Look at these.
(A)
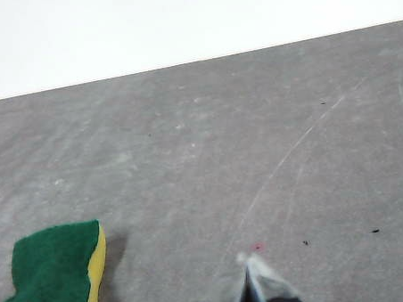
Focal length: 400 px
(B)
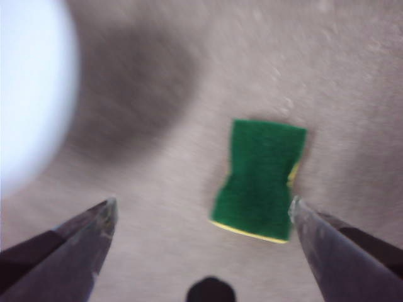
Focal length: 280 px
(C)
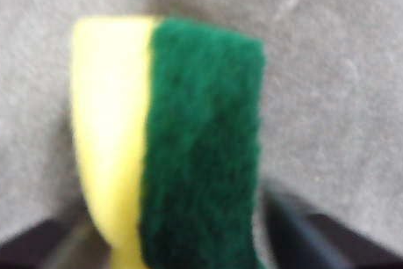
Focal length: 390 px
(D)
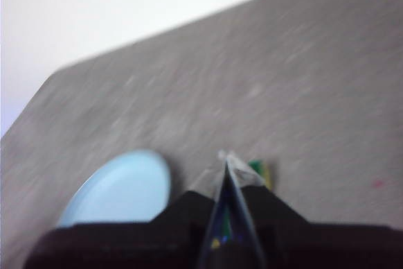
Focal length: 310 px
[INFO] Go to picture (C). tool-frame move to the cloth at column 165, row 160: Left 0.6cm, up 2.6cm, back 3.0cm
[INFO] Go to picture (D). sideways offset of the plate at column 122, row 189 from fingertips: Left 16.7cm
